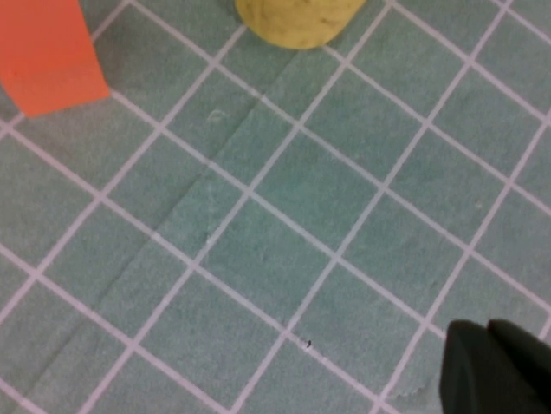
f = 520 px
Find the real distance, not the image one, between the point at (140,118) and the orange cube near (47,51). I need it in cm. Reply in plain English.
It's about 5.4 centimetres.
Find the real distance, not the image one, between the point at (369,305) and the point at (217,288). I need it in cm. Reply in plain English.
It's about 7.4 centimetres.
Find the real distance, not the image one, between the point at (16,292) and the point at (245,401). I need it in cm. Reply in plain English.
It's about 11.2 centimetres.
